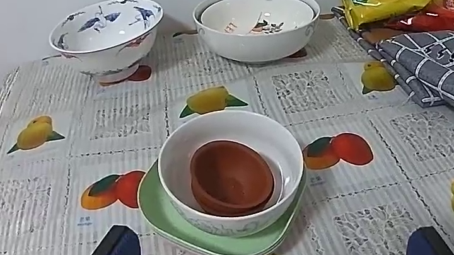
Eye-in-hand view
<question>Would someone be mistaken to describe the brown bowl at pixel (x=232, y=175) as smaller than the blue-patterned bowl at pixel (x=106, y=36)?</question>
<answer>No.</answer>
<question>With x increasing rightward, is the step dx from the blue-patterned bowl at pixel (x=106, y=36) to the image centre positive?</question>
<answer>Yes.</answer>
